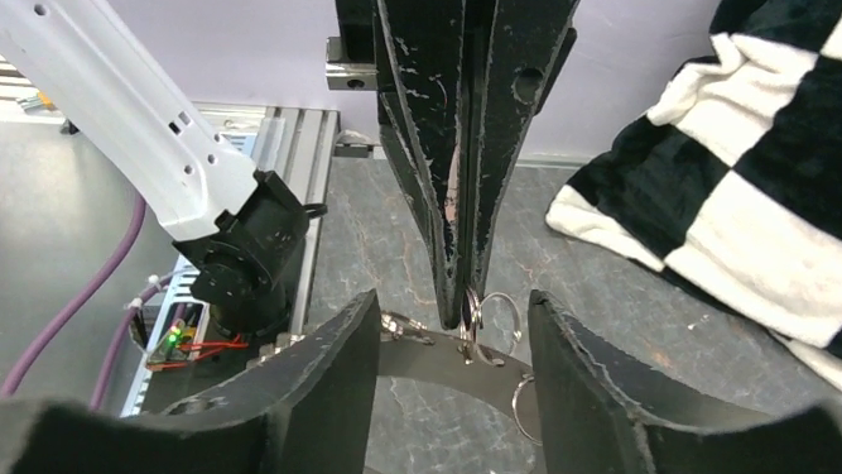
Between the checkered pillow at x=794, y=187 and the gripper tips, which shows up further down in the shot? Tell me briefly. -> The gripper tips are further down in the shot.
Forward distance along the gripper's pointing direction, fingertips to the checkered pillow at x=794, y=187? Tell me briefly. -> 25.5 cm more.
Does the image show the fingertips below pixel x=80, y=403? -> No.
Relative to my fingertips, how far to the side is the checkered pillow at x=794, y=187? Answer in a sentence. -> That's 29.6 cm to the right.
